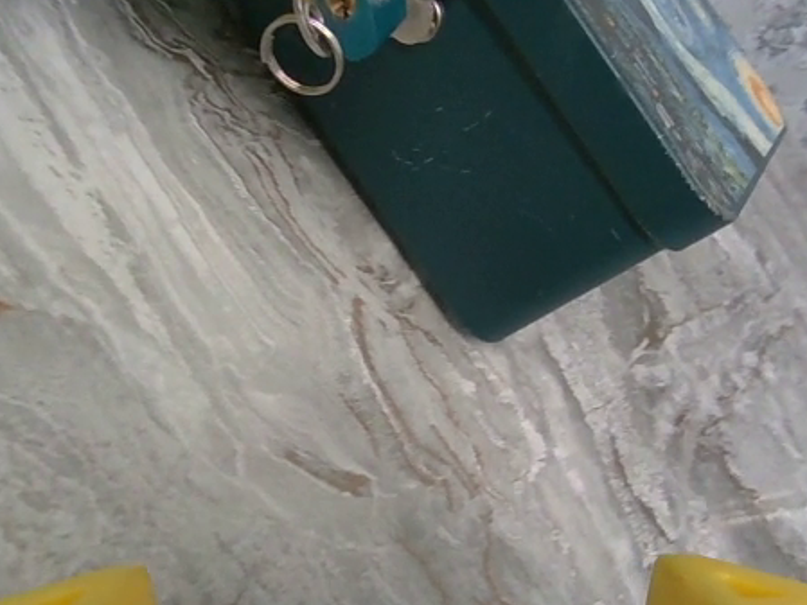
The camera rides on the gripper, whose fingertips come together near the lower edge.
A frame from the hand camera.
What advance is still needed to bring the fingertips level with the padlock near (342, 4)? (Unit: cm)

7.8

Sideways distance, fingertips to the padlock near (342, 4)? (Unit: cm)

1.1 to the left

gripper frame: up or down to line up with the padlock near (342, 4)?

up

